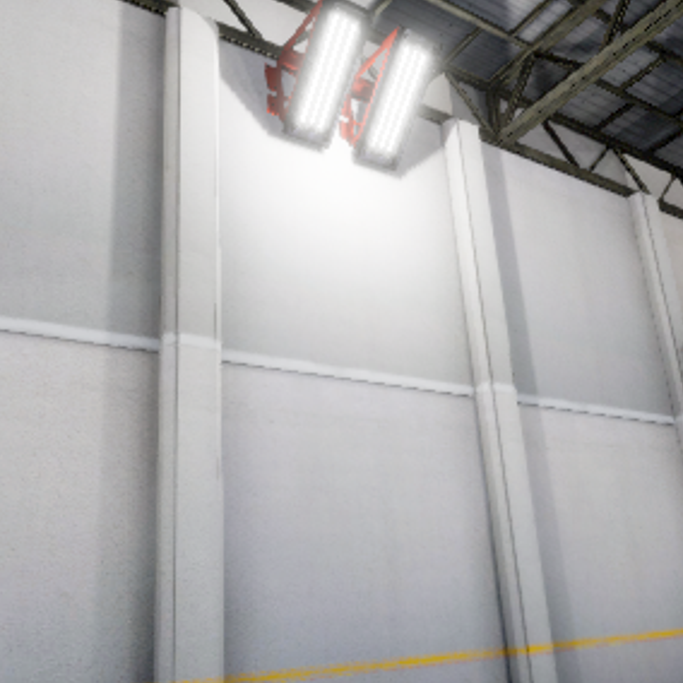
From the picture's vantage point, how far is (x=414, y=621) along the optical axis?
786 cm

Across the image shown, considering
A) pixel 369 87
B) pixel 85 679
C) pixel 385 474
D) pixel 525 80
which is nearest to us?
pixel 85 679

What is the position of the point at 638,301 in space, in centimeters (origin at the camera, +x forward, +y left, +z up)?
(1212, -477, 62)

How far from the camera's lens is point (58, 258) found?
23.5 feet

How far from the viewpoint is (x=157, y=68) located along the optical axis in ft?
27.9

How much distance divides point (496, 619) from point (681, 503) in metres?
4.18

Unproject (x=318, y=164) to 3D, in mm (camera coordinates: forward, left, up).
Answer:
(9332, 253, 2108)

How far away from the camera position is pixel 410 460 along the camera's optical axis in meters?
8.55

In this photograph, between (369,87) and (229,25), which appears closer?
(229,25)

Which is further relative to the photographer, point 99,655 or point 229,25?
point 229,25

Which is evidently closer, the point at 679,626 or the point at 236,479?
the point at 236,479

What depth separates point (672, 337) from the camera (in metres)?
11.9

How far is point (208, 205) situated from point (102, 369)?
2.05 meters

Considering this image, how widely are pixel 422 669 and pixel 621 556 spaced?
364cm

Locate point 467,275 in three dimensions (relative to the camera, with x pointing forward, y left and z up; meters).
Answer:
(9.91, -1.65, 0.84)

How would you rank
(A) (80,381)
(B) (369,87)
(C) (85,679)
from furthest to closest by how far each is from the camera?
1. (B) (369,87)
2. (A) (80,381)
3. (C) (85,679)

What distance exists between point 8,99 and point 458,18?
6.08 metres

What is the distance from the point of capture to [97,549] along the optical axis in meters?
6.46

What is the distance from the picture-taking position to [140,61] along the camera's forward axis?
27.7 ft

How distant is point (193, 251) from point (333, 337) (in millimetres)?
1821

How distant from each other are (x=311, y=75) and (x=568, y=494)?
603 cm

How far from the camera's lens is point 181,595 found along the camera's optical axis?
647cm

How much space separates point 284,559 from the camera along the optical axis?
7.33 metres
